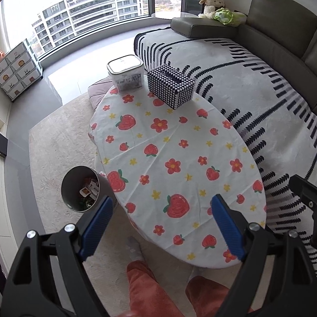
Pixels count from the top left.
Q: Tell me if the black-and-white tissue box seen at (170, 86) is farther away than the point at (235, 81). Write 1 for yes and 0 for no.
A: 0
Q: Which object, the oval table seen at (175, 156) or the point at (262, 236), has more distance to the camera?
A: oval table seen at (175, 156)
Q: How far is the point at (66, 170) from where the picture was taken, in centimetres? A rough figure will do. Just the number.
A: 94
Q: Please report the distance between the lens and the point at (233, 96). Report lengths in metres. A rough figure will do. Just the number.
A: 0.61
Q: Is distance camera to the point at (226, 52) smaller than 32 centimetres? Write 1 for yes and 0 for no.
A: 0
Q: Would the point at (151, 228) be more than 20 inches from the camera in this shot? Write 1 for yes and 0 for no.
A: 0
